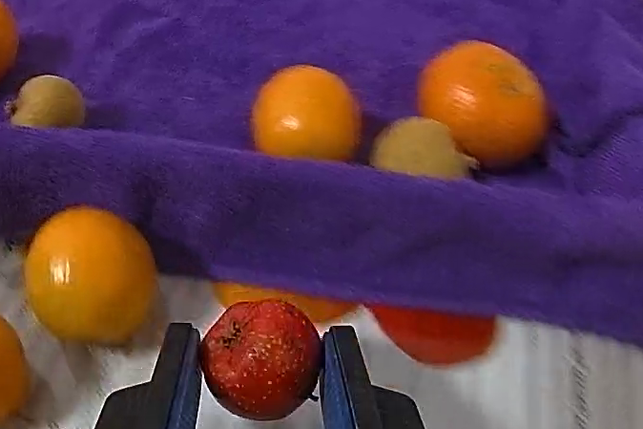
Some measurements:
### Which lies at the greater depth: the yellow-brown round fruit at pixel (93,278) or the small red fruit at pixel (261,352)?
yellow-brown round fruit

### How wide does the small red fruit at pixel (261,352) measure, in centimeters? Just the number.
2.3

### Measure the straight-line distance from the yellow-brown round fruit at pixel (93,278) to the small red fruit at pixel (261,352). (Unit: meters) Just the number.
0.048

